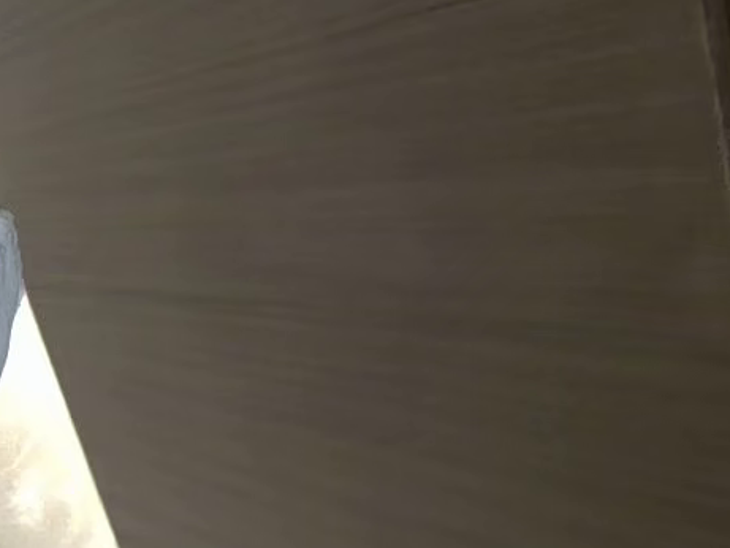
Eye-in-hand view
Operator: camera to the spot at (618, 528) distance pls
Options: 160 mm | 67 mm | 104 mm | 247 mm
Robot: 160 mm
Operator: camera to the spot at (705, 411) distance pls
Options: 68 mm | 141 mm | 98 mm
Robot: 141 mm
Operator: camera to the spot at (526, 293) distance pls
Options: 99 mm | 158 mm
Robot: 158 mm
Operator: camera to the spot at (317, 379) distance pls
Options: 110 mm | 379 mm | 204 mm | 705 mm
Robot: 204 mm
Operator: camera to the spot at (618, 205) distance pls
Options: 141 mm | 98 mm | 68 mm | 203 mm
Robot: 141 mm
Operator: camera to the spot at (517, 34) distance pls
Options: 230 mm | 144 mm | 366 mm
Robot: 144 mm
